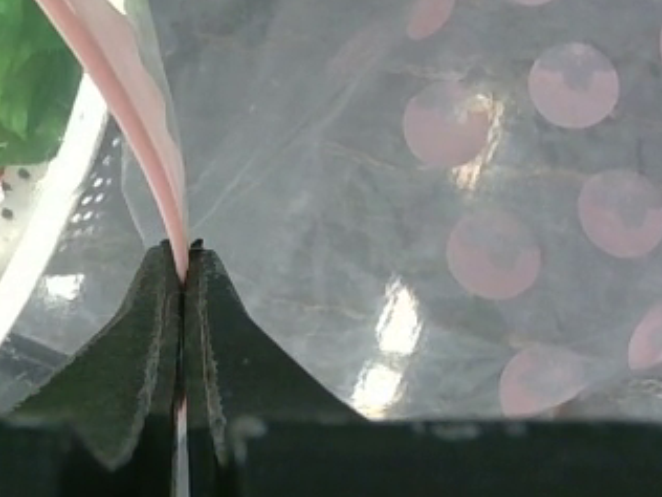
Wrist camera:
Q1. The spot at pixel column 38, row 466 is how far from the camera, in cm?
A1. 3.3 centimetres, roughly.

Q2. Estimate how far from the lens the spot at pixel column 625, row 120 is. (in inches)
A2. 13.2 inches, roughly.

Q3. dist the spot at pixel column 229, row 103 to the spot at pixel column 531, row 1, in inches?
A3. Roughly 5.0 inches in a straight line.

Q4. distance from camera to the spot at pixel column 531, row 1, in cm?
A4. I'd estimate 32.5 centimetres.

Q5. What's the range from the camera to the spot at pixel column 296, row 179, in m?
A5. Around 0.352 metres.

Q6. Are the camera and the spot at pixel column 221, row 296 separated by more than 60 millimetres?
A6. yes

